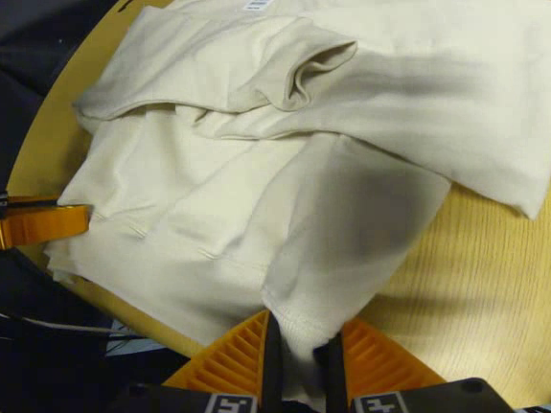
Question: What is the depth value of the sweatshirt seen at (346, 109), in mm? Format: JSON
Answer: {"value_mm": 189}

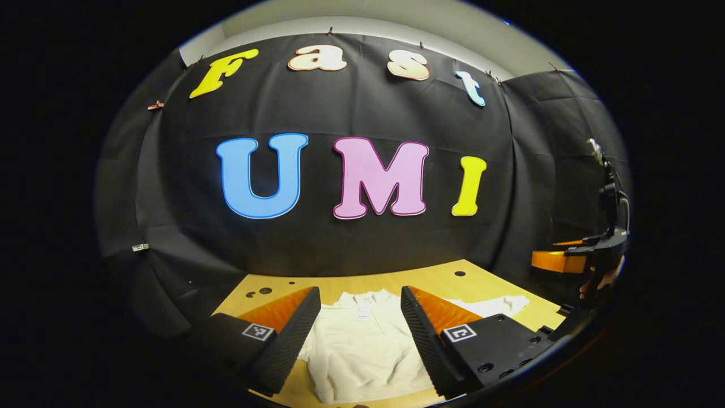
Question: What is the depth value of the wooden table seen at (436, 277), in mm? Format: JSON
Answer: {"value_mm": 662}

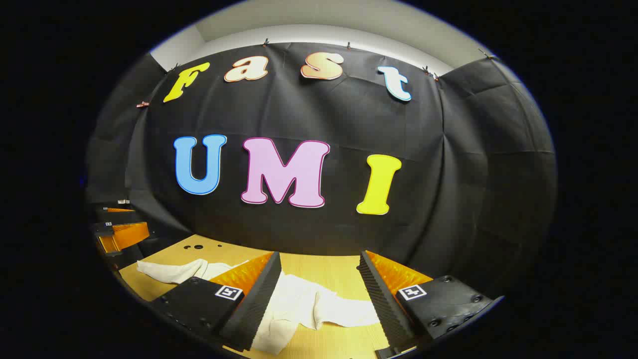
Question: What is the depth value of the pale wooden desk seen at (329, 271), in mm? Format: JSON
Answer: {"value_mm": 580}

